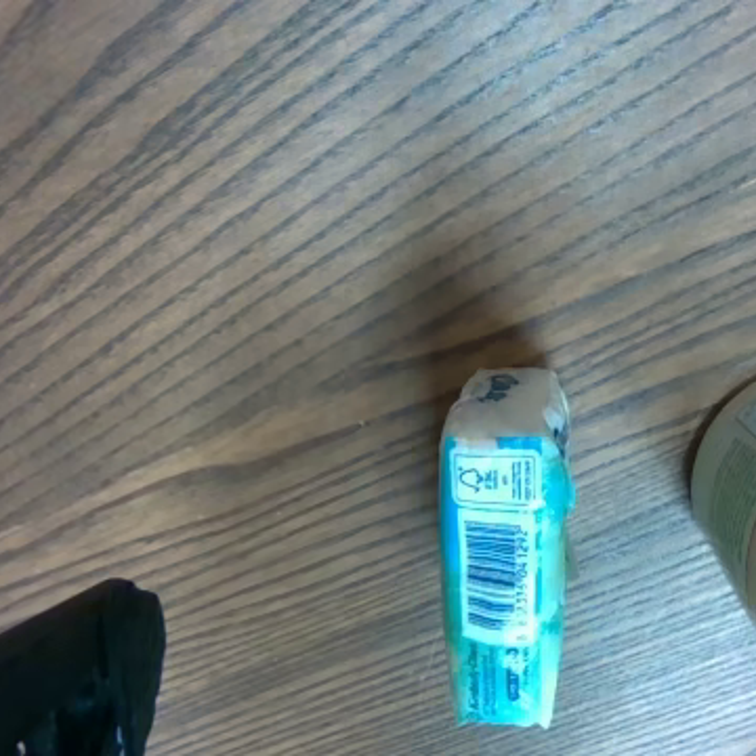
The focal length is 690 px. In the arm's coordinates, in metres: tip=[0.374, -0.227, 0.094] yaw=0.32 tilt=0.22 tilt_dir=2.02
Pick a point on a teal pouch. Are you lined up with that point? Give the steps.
Teal pouch: at (509, 496)
Spot straight below the gripper: (483, 492)
Offset right in the image ~ 0.006 m
Offset up in the image ~ -0.001 m
Image right, in the arm's axes = (cos(yaw), sin(yaw)) = (cos(0.32), sin(0.32)) = (0.949, 0.315)
Image up, in the arm's axes = (-sin(yaw), cos(yaw)) = (-0.315, 0.949)
Move = offset right * image right + offset up * image up = 0.006 * (0.949, 0.315) + (-0.001) * (-0.315, 0.949) = (0.006, 0.001) m
New position = tip + move = (0.374, -0.227) + (0.006, 0.001) = (0.380, -0.226) m
Distance to move = sqrt(0.006**2 + 0.001**2) = 0.006 m
Lined up (within 0.02 m)? 0.006 < 0.02, so yes
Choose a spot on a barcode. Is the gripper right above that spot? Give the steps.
Barcode: at (494, 534)
Spot straight below the gripper: (483, 492)
Offset right in the image ~ 0.003 m
Offset up in the image ~ -0.009 m
Image right, in the arm's axes = (cos(yaw), sin(yaw)) = (cos(0.32), sin(0.32)) = (0.949, 0.315)
Image up, in the arm's axes = (-sin(yaw), cos(yaw)) = (-0.315, 0.949)
Move = offset right * image right + offset up * image up = 0.003 * (0.949, 0.315) + (-0.009) * (-0.315, 0.949) = (0.006, -0.008) m
New position = tip + move = (0.374, -0.227) + (0.006, -0.008) = (0.380, -0.235) m
Distance to move = sqrt(0.006**2 + (-0.008)**2) = 0.010 m
Lined up (within 0.02 m)? 0.010 < 0.02, so yes
